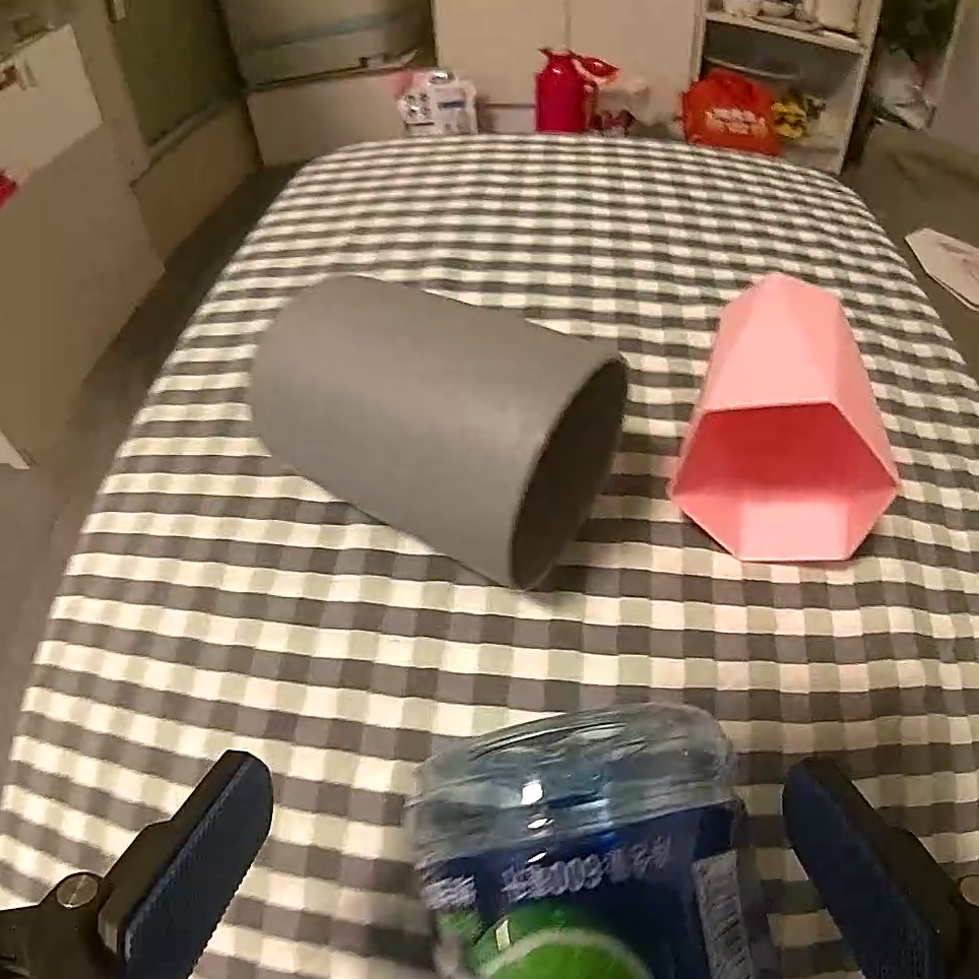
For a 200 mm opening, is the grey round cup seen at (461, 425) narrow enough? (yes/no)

Yes

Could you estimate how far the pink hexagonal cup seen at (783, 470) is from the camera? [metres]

Somewhere near 0.18 m.

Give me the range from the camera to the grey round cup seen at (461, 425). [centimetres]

Roughly 14 cm from the viewpoint.

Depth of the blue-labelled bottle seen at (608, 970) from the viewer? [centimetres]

That's 8 cm.

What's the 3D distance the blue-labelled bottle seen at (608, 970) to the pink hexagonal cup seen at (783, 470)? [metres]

Approximately 0.15 m.

